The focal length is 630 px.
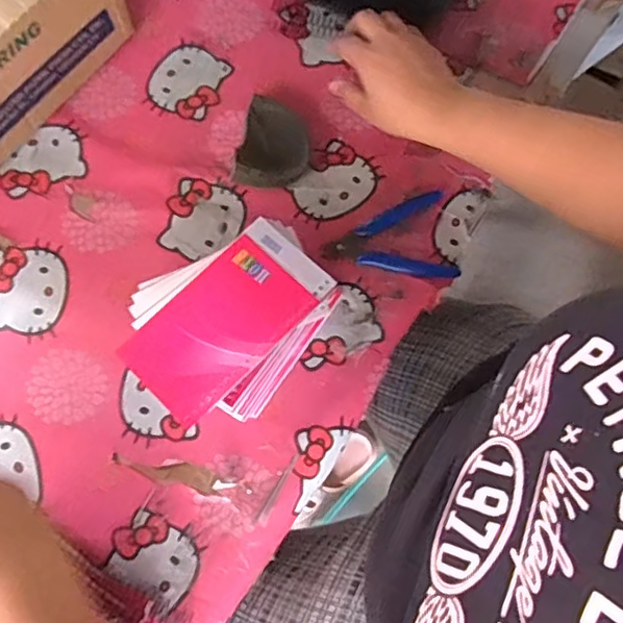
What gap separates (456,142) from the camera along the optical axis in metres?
0.513

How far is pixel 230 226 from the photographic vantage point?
22.75 inches

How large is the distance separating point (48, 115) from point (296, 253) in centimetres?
31.2

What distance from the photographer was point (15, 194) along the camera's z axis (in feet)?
1.910

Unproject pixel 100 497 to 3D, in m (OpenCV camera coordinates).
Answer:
(-0.170, 0.150, 0.504)

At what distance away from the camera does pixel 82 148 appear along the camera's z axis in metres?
0.597

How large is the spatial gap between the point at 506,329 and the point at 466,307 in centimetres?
5.8

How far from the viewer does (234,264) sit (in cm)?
47.4

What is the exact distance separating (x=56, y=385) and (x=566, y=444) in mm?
419

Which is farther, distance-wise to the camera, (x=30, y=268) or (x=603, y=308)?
(x=30, y=268)

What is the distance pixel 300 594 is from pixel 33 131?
19.34 inches

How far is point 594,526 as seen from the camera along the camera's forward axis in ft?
0.801

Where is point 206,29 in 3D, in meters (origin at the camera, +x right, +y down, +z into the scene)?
(-0.106, -0.286, 0.636)

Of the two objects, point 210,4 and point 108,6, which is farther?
point 210,4

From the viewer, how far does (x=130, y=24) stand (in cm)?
61.5

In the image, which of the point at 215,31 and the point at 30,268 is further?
the point at 215,31

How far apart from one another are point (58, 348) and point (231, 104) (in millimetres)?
282

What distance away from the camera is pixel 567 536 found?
251 mm

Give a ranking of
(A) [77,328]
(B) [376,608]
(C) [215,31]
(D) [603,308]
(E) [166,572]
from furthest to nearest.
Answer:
(C) [215,31]
(A) [77,328]
(E) [166,572]
(B) [376,608]
(D) [603,308]

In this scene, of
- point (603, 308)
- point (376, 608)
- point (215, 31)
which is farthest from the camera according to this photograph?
point (215, 31)

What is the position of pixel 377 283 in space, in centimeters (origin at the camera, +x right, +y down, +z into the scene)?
(5.9, -2.5, 56.0)

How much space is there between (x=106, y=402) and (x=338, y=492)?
2.345ft

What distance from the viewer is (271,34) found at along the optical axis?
637 millimetres
